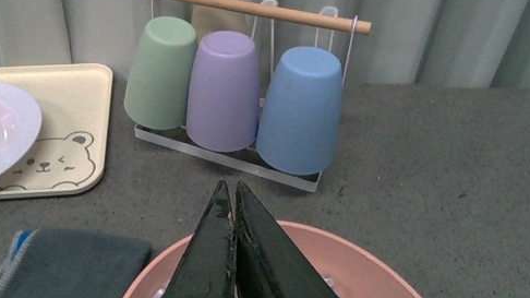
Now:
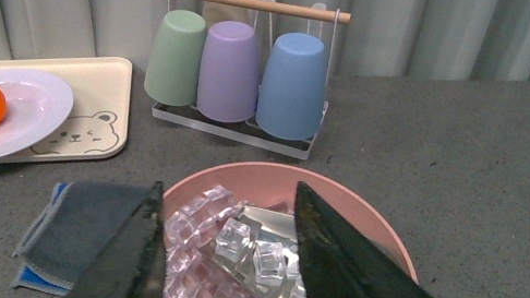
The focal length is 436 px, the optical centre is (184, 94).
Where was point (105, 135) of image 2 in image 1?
[79, 163]
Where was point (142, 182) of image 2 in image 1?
[121, 225]
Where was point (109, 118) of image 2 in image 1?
[85, 140]
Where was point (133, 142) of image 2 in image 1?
[112, 171]
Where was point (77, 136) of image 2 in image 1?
[47, 165]
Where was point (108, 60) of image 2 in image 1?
[84, 68]
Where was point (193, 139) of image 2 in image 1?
[182, 166]
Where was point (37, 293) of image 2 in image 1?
out of view
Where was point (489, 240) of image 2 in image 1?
out of view
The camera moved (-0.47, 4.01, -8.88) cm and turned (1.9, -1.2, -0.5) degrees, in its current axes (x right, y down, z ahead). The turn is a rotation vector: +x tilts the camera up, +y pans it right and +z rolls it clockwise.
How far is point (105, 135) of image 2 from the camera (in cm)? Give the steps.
Same point in image 1: (79, 163)
Lens distortion: small
With the camera's turn undone = (79, 163) rotated by (-1.9, 1.2, 0.5) degrees = (87, 177)
Shift in y = 177 - 135 = 42 px
Pixels from centre = 177 - 94 = 83 px
Depth = (focal length × move down - pixels from centre × move ahead) / shift = (436 × 4.01 - 83 × (-8.88)) / 42 = (1748.36 - (-737.04)) / 42 = 2485.4 / 42 = 59.2 cm
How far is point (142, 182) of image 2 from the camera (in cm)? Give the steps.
Same point in image 1: (121, 225)
Lens distortion: small
With the camera's turn undone = (121, 225) rotated by (-1.9, 1.2, 0.5) degrees = (128, 240)
Shift in y = 240 - 182 = 58 px
Pixels from centre = 240 - 94 = 146 px
Depth = (focal length × move down - pixels from centre × move ahead) / shift = (436 × 4.01 - 146 × (-8.88)) / 58 = (1748.36 - (-1296.48)) / 58 = 3044.84 / 58 = 52.5 cm
